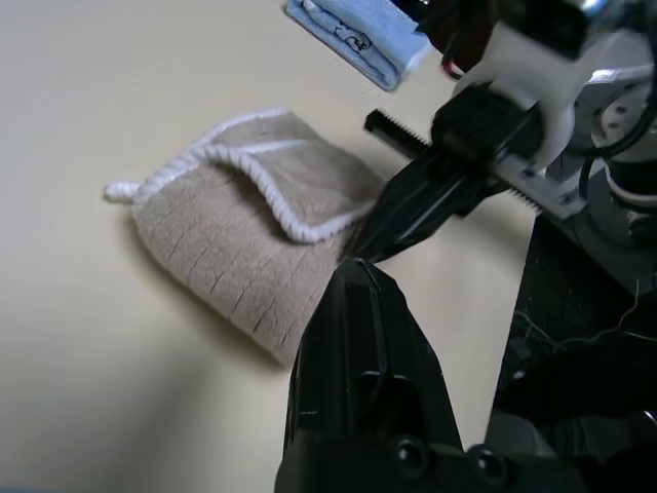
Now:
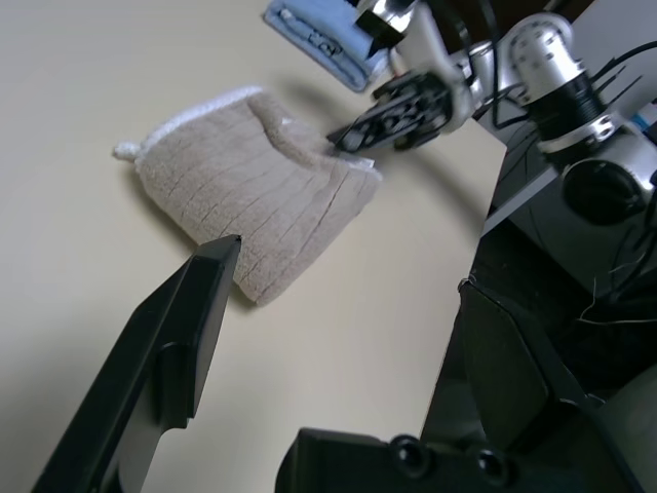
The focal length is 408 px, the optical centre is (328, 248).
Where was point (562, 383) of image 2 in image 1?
on the gripper
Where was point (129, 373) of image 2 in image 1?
on the gripper
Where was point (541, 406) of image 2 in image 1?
on the gripper
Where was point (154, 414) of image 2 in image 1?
on the gripper
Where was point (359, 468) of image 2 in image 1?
on the gripper
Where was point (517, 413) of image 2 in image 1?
on the gripper
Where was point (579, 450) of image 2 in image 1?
on the gripper
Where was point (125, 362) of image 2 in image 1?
on the gripper
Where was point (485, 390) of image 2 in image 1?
on the gripper
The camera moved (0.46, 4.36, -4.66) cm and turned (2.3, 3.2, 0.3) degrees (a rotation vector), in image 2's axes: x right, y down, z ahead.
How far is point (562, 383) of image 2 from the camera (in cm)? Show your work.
Same point in image 1: it moves with the camera, so can't triangulate
Estimated depth ≈ 8.2 cm
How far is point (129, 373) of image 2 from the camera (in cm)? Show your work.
Same point in image 1: it moves with the camera, so can't triangulate
Estimated depth ≈ 6.8 cm
